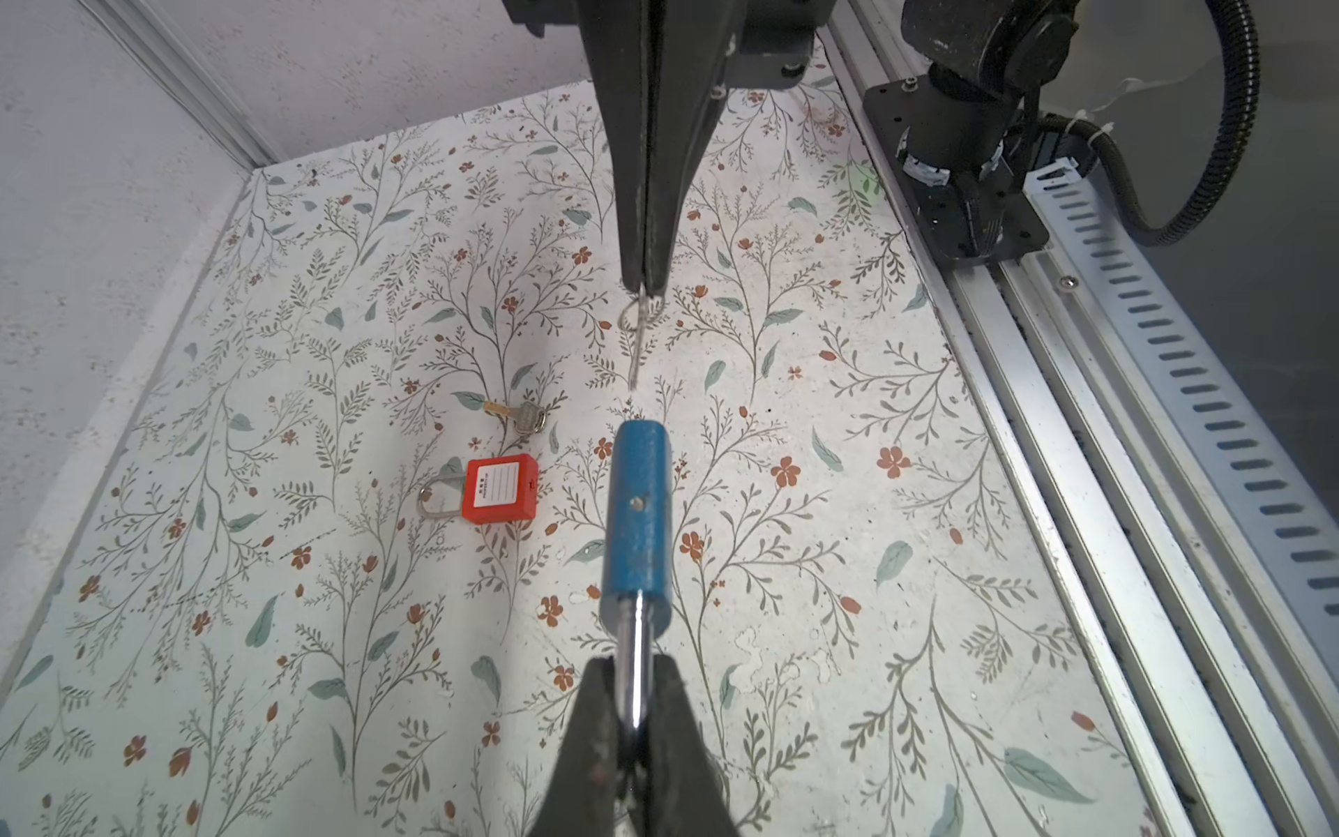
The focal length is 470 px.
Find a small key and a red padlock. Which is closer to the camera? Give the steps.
Small key: at (527, 416), depth ≈ 35.4 cm
Red padlock: at (499, 483), depth ≈ 31.5 cm
Depths: 31.5 < 35.4
Answer: red padlock
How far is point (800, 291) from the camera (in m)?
0.355
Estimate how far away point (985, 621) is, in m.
0.242
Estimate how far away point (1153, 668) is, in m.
0.221
